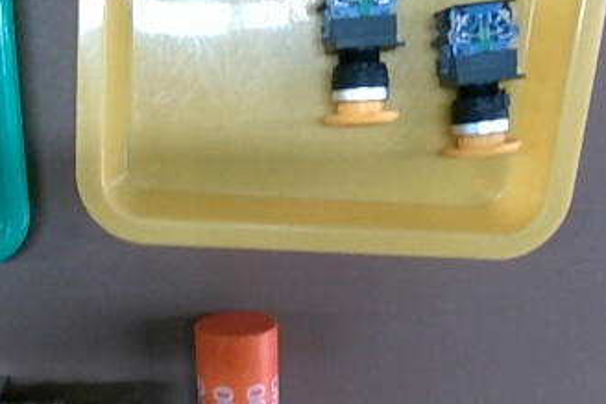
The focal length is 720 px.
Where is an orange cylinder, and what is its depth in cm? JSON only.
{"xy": [235, 340], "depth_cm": 38.0}
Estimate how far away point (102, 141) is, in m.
0.364
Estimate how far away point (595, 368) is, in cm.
44.1
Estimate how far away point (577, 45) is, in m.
0.367
